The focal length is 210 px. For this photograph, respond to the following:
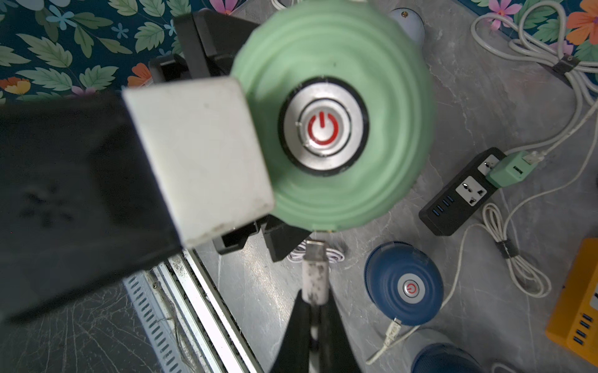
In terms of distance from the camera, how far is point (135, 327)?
14.70 inches

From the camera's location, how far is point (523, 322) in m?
0.309

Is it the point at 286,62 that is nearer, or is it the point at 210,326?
the point at 286,62

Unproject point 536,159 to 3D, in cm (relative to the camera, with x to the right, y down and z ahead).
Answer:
(30.3, -2.7, 27.7)

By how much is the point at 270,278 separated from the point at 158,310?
212 millimetres

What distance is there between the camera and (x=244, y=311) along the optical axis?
36.0 centimetres

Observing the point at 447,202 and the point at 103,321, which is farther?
the point at 103,321

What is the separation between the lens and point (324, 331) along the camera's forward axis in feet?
0.228

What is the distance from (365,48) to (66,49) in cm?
66.1

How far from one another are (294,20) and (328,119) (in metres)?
0.029

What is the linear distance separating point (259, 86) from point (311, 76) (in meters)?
0.018

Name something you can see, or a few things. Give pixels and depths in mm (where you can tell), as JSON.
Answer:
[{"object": "green grinder", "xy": [387, 97], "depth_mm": 67}, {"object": "white plug", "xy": [315, 274], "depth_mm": 80}, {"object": "green adapter", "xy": [508, 170], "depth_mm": 288}, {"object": "power strip", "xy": [459, 193], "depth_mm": 329}, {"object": "yellow hub", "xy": [579, 297]}]

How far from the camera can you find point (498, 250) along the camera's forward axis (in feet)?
1.094

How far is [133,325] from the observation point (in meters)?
0.374

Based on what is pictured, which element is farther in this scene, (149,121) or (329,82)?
(329,82)

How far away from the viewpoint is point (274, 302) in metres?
0.357

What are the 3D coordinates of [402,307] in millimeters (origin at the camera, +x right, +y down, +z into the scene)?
(104, 132, 234)

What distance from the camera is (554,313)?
0.999 ft
